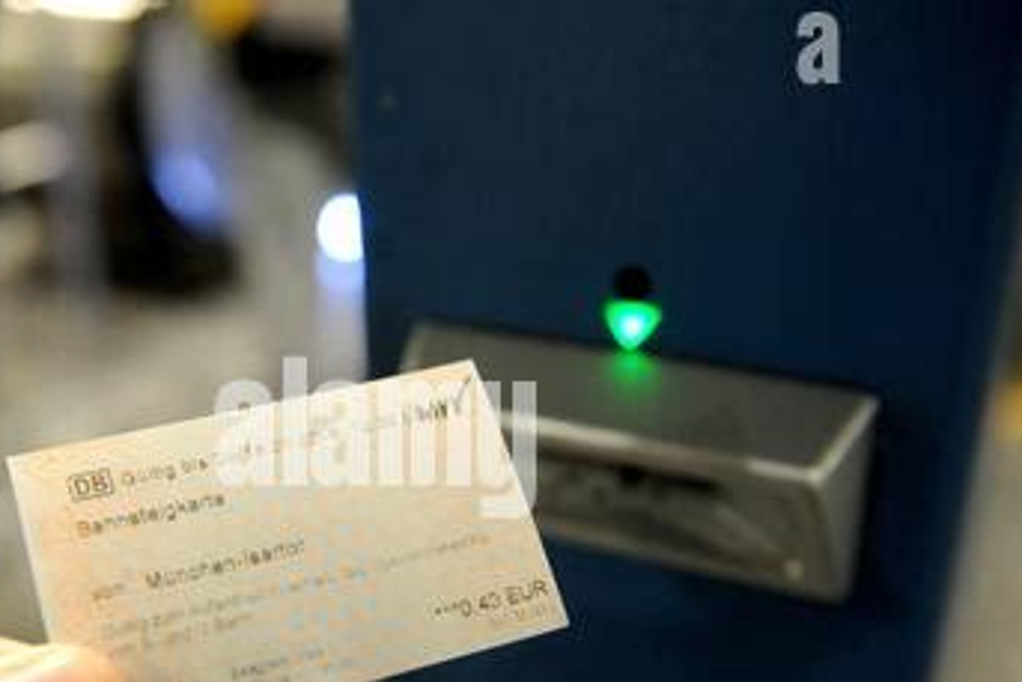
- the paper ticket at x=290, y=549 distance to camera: 0.354 metres
